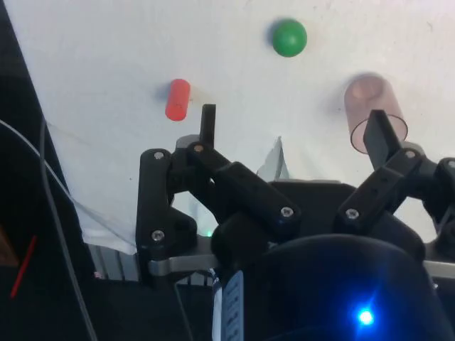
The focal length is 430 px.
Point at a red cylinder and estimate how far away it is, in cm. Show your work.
Position in the image: (178, 99)
Edges: (167, 98), (188, 102)
Size in the image = √((188 - 167)² + (102 - 98)²) = 21 px
Real size ≈ 3.0 cm
Depth = focal length × real size / size in the image = 430 × 3.0 / 21 = 61.4 cm
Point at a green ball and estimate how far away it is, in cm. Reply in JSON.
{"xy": [289, 37], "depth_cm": 51.8}
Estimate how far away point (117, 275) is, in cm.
109.5
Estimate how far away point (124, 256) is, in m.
1.024
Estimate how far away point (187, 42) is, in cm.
57.1
